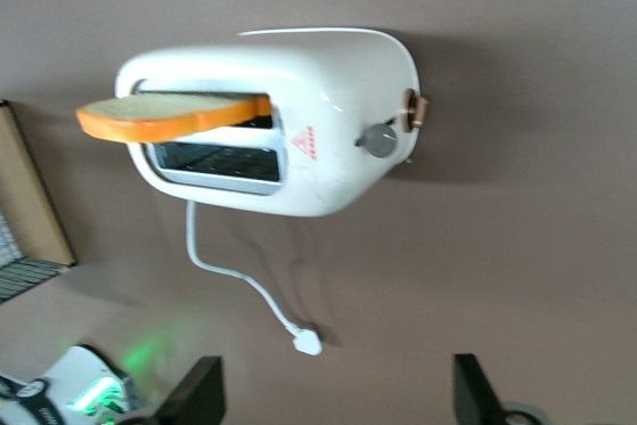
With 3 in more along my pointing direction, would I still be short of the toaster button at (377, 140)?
Yes

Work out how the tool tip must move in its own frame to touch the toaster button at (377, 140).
Move 1.5 cm right, 7.9 cm up and 16.2 cm forward.

